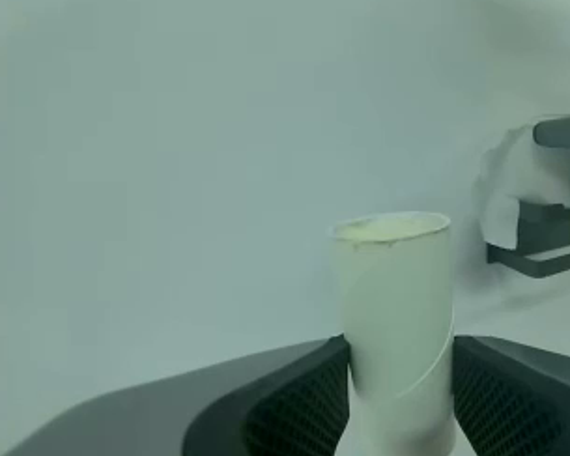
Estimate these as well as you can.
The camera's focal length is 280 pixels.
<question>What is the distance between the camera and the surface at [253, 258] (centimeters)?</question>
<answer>34.6 cm.</answer>
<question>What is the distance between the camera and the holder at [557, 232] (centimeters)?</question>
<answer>28.0 cm.</answer>
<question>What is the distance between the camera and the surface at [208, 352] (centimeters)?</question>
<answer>38.2 cm.</answer>
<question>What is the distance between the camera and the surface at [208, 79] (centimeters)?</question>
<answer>30.6 cm.</answer>
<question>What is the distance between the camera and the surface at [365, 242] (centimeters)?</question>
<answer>7.9 cm.</answer>
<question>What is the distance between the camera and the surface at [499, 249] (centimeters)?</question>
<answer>29.1 cm.</answer>
